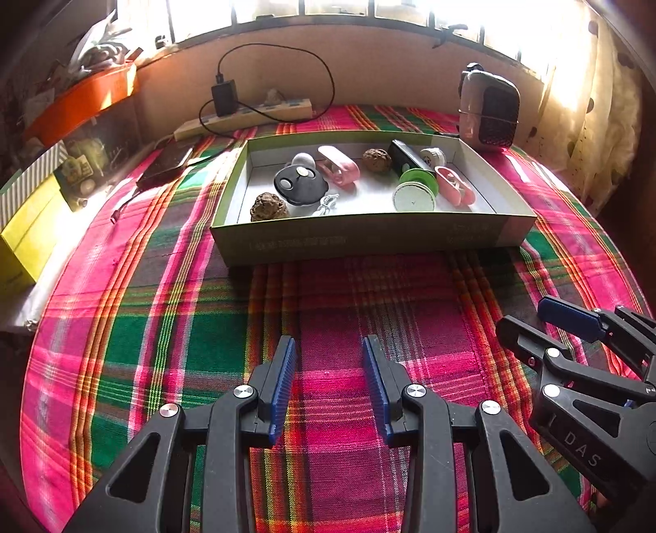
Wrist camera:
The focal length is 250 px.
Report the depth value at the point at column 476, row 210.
0.202 meters
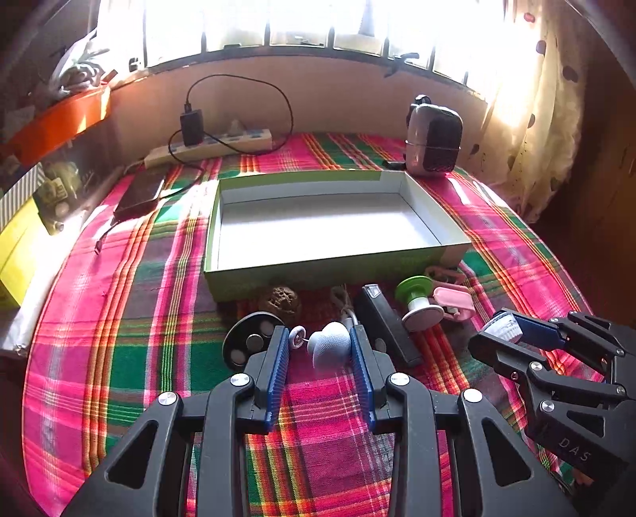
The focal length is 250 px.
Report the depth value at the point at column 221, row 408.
0.062 meters
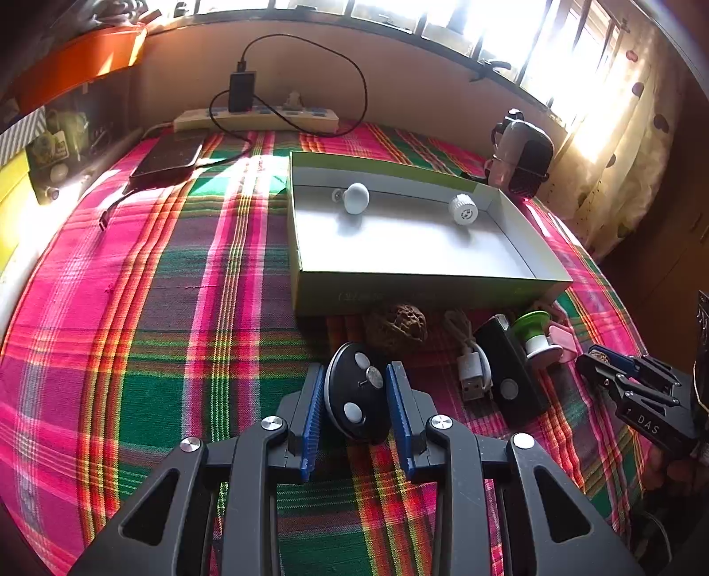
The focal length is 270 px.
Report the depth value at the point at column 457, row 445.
0.065 meters
